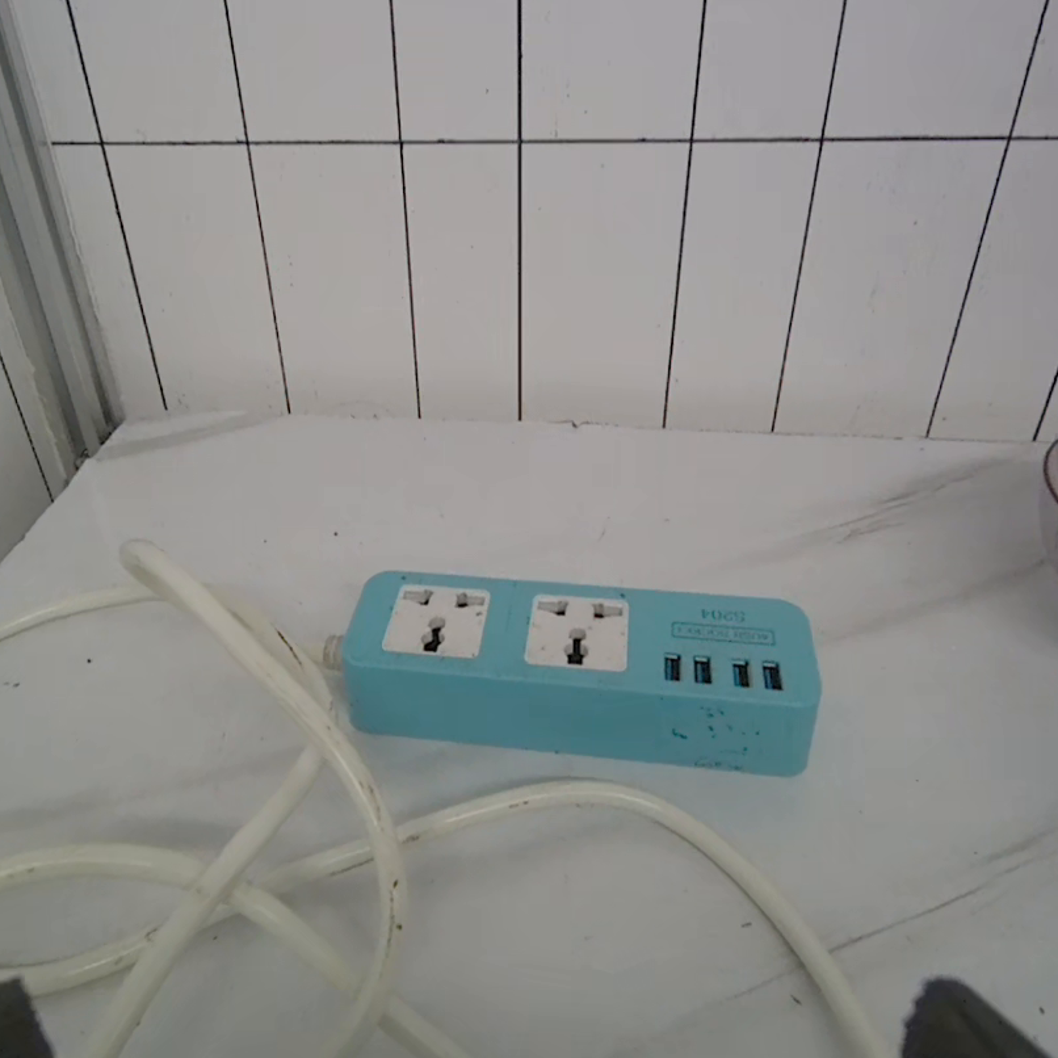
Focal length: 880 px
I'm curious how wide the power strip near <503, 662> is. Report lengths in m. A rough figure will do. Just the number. 0.05
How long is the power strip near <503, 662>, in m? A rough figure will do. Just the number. 0.15
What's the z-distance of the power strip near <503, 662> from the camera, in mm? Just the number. 284
